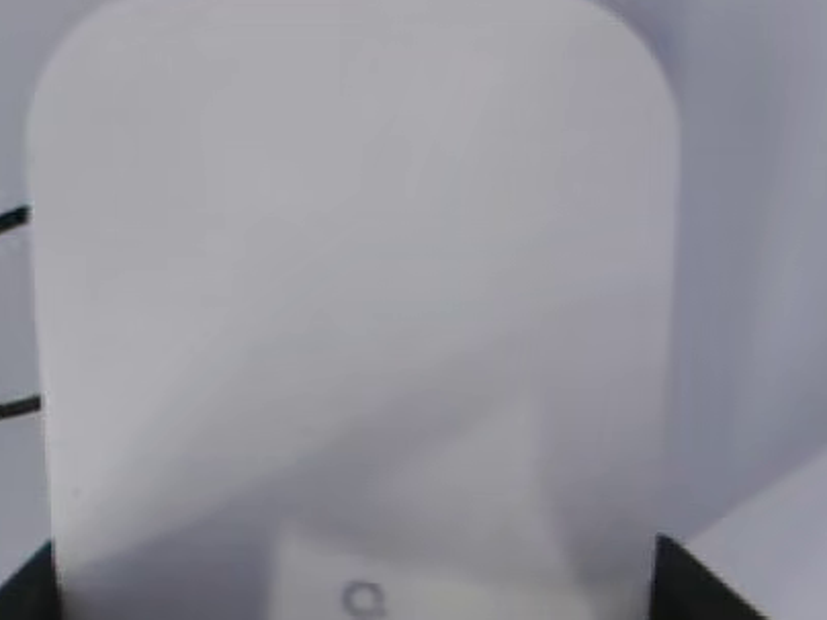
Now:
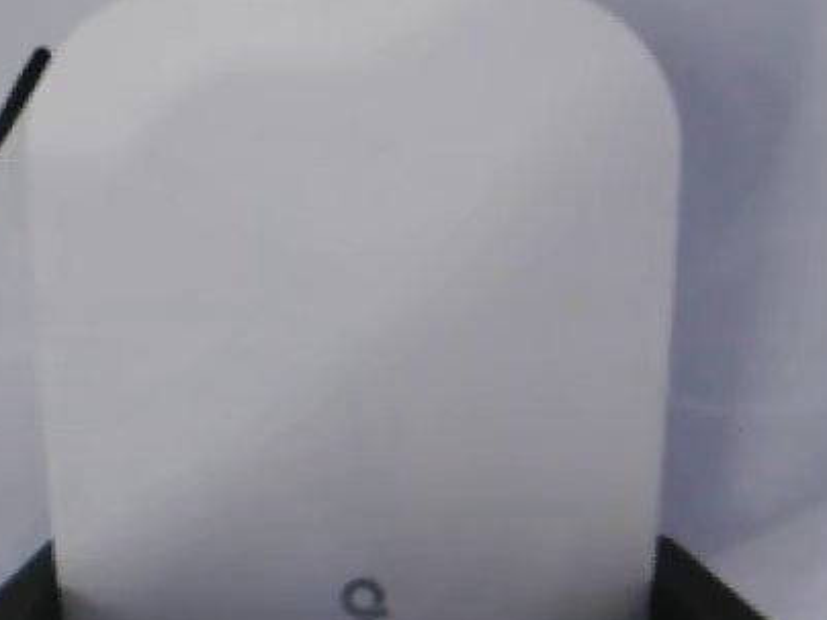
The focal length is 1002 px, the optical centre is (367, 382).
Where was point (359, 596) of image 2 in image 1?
moved
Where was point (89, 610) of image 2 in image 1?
moved
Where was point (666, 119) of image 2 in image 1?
moved
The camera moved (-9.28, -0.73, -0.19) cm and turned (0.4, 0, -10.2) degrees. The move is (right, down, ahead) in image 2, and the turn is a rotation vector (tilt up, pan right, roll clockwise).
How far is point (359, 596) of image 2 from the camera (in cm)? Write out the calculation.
Match in image 1: it moved, so can't triangulate
Depth ≈ 10.2 cm
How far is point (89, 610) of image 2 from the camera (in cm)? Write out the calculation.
Match in image 1: it moved, so can't triangulate
Depth ≈ 10.2 cm
